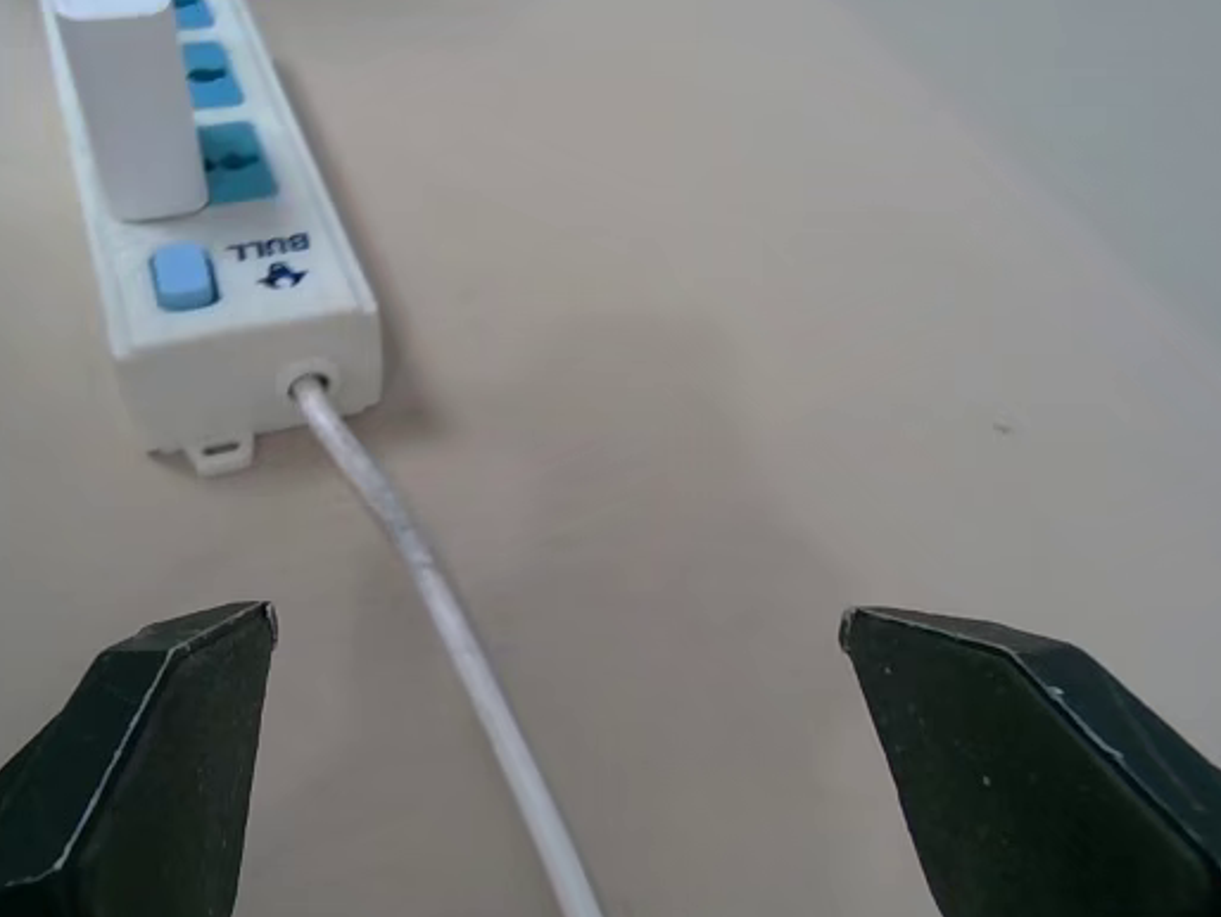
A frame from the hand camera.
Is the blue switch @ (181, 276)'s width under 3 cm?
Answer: Yes.
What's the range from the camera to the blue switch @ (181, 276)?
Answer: 19.8 cm.
